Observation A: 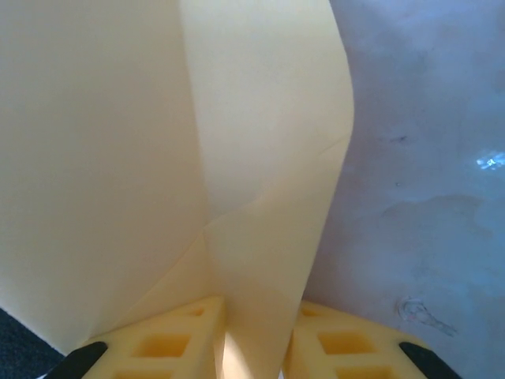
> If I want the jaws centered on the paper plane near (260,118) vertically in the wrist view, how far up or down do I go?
Up 5.5 centimetres
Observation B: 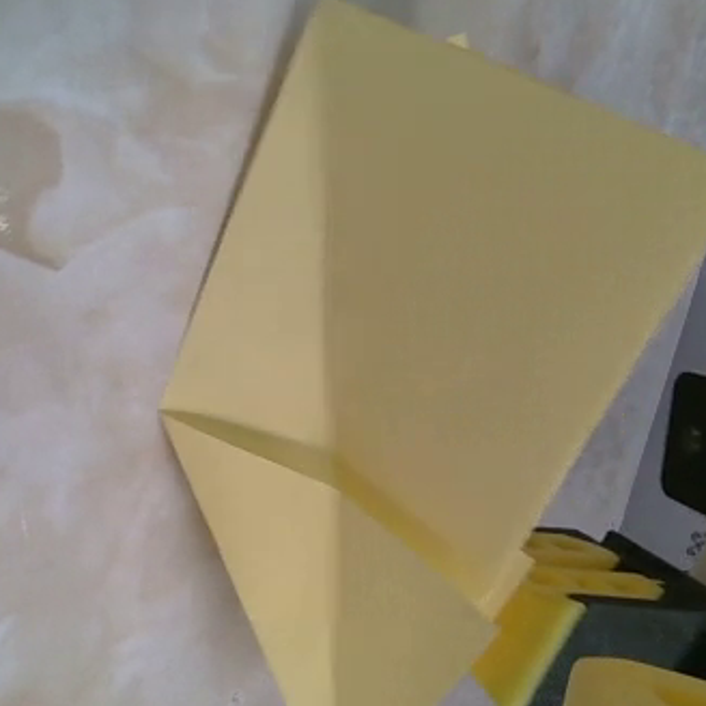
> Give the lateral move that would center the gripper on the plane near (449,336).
Right 3.5 centimetres
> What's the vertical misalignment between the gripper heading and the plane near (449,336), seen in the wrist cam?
Up 0.6 centimetres
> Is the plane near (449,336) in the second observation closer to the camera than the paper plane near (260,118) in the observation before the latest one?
No
